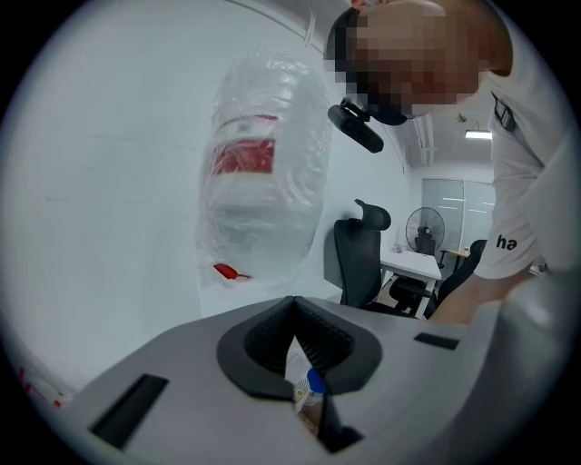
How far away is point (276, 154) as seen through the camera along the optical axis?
0.19 metres

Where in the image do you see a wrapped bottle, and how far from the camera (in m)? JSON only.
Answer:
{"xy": [267, 191], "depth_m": 0.192}

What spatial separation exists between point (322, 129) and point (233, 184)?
0.19m

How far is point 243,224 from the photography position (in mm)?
200

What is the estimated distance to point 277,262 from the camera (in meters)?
0.24

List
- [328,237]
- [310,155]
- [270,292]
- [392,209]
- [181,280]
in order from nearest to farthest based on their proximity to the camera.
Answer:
[310,155], [270,292], [181,280], [328,237], [392,209]

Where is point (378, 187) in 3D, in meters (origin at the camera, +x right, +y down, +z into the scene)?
(0.796, -0.394, 1.098)

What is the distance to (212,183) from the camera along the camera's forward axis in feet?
0.66

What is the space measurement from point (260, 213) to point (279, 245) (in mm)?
63

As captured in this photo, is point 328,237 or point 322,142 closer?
point 322,142

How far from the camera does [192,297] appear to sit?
0.33 meters

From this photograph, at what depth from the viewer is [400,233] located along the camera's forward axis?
7.041ft

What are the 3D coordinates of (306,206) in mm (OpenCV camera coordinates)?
(26, -40, 226)

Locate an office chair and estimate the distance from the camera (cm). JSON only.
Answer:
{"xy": [358, 255], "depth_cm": 71.6}

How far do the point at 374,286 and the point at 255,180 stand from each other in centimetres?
98.3

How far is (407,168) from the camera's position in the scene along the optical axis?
219.4 centimetres

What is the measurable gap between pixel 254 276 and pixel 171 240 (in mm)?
249

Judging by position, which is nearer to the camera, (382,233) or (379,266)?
(379,266)

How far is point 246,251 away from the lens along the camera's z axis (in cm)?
21.4
